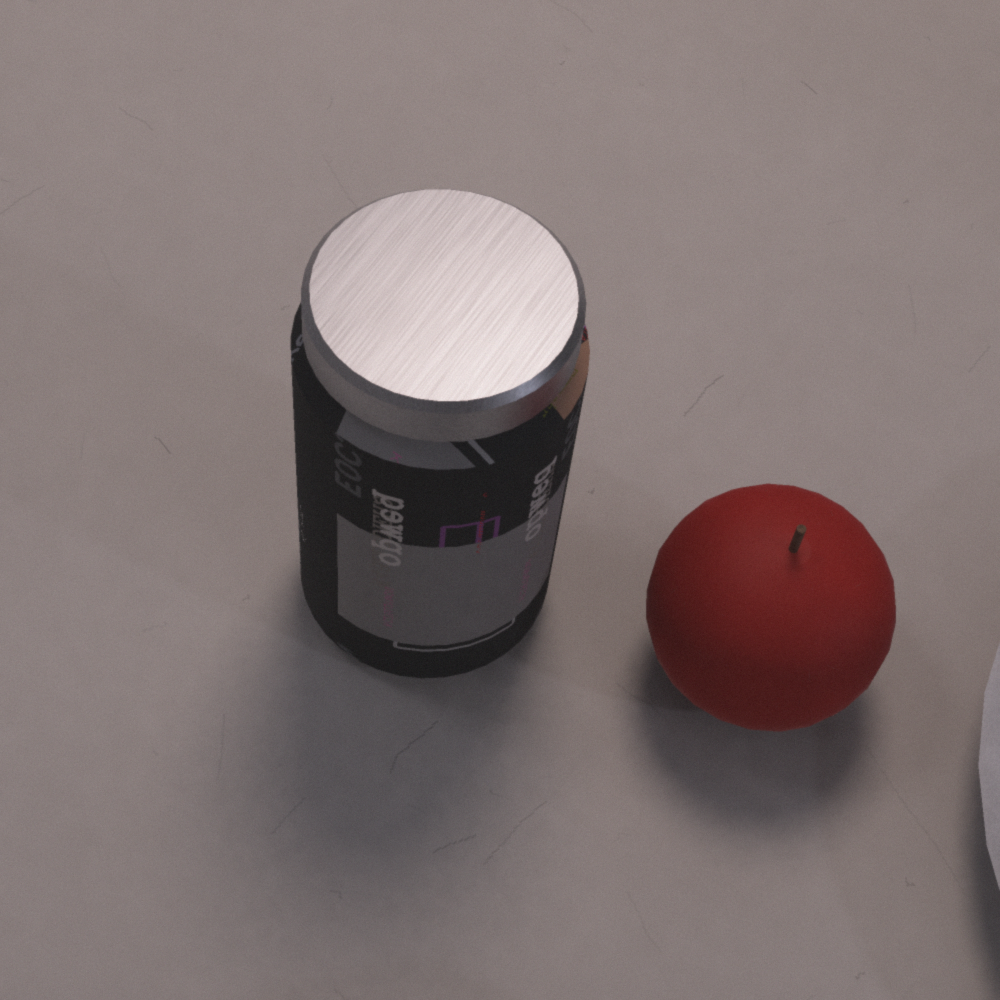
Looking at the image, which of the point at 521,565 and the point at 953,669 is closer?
the point at 521,565

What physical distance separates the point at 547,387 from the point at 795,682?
11.2 cm

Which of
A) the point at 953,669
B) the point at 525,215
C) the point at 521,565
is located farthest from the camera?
the point at 953,669

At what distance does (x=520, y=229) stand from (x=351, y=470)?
0.069 m

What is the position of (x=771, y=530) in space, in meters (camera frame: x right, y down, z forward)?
(0.070, 0.008, 0.471)

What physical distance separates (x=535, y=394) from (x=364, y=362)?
3.9cm

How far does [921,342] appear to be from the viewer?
58.5cm

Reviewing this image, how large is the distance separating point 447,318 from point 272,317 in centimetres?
17.2

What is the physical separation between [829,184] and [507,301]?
0.239 metres

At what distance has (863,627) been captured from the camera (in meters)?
0.468

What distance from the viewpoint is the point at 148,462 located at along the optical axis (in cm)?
54.1

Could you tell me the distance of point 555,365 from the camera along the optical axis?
40.8 centimetres

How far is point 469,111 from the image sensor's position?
2.050 feet

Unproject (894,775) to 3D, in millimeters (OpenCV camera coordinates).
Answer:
(109, 76, 503)

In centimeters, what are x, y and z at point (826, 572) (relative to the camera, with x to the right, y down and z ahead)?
(8.3, 1.9, 46.6)

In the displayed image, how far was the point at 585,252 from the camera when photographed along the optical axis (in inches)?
23.43

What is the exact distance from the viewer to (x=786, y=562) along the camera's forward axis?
18.32 inches

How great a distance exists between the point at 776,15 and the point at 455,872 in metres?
0.346

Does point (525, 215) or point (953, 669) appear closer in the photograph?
point (525, 215)

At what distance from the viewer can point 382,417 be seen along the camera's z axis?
406 mm

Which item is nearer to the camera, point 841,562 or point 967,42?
point 841,562

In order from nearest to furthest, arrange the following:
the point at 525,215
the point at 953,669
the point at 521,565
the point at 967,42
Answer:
the point at 525,215 < the point at 521,565 < the point at 953,669 < the point at 967,42

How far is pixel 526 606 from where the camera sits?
0.494 metres
